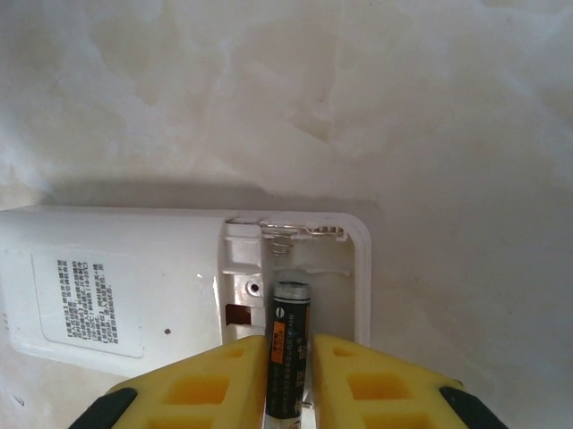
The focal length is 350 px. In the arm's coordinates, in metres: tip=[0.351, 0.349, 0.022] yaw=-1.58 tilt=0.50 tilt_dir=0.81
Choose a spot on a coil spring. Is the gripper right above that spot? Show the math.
Coil spring: at (283, 241)
Spot straight below the gripper: (289, 351)
Error right in the picture ≈ -0.004 m
Error up in the picture ≈ 0.028 m
Picture right, in the arm's axes = (cos(yaw), sin(yaw)) = (cos(-1.58), sin(-1.58)) = (-0.009, -1.000)
Picture up, in the arm's axes = (-sin(yaw), cos(yaw)) = (1.000, -0.009)
Move = error right × picture right + error up × picture up = -0.004 × (-0.009, -1.000) + 0.028 × (1.000, -0.009) = (0.028, 0.004) m
Goal = tip + move = (0.351, 0.349) + (0.028, 0.004) = (0.379, 0.353) m
Distance to move = √(0.028² + 0.004²) = 0.028 m
Lined up (within 0.02 m)? 0.028 ≥ 0.02, so no
